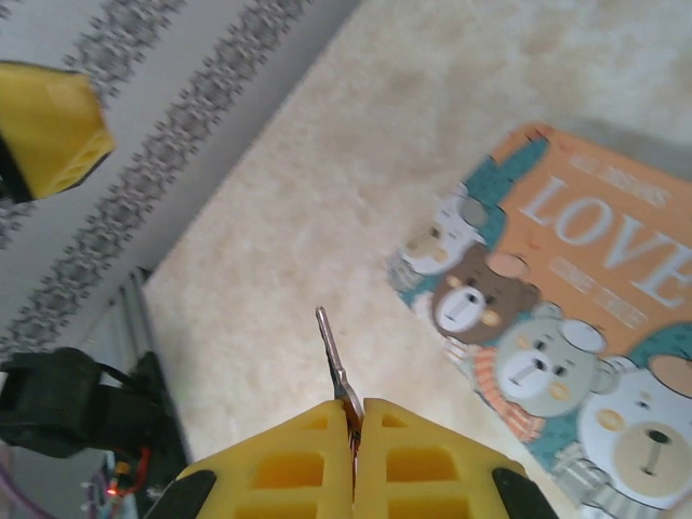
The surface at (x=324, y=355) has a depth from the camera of 36.6 centimeters.
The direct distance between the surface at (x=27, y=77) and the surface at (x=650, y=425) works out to 27.3 centimeters.
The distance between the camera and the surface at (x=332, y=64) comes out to 59.6 centimeters.
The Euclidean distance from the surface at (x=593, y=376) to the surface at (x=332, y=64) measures 55.0 centimeters.
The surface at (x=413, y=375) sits 30.5 centimeters from the camera.
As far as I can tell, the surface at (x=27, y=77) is 16.7 centimeters from the camera.
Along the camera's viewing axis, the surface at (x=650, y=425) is 15.4 centimeters out.
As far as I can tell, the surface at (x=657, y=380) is 15.8 centimeters from the camera.
